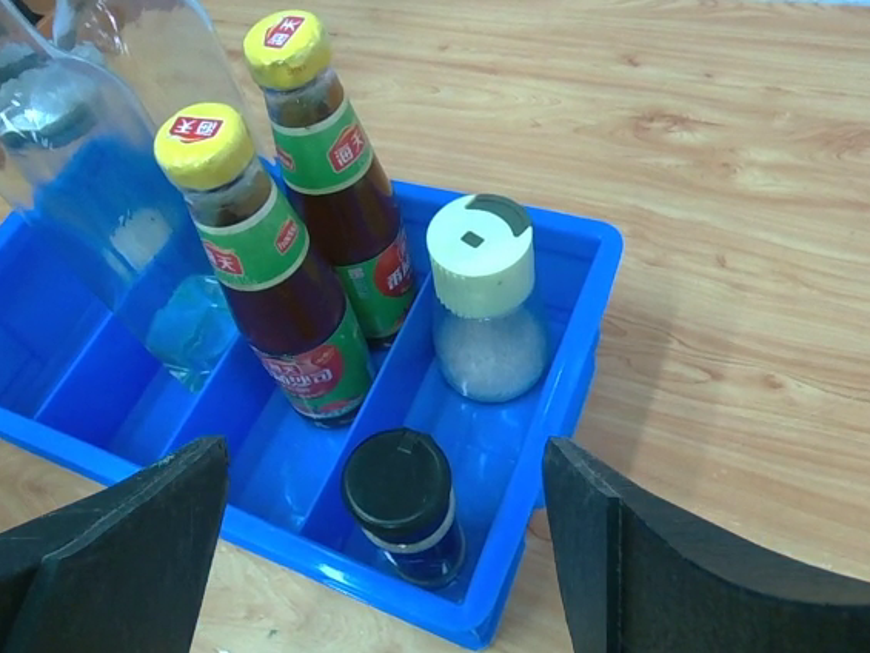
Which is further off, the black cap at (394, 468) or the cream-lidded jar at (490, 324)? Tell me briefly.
The cream-lidded jar.
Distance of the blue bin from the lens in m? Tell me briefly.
Maybe 0.409 metres.
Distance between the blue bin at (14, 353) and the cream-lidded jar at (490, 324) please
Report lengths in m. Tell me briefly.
0.301 metres or so.
